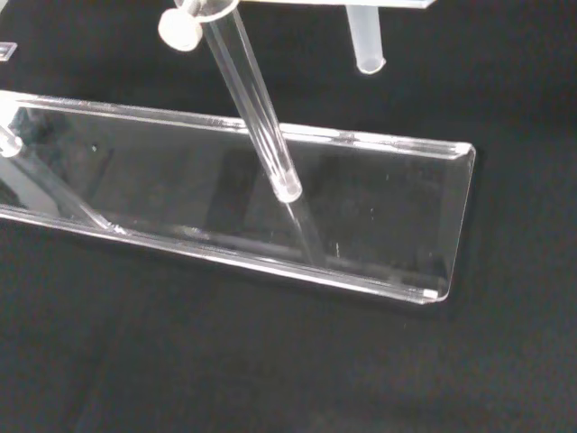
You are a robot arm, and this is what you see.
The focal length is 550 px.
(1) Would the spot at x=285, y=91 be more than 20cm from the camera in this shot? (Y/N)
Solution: Y
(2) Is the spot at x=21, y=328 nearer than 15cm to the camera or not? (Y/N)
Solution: N
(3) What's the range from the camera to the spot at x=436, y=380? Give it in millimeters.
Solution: about 263mm
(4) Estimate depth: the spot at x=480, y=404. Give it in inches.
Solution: about 10.0in
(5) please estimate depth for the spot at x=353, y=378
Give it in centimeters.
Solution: about 27.1cm
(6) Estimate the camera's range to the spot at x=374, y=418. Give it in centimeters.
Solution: about 26.1cm
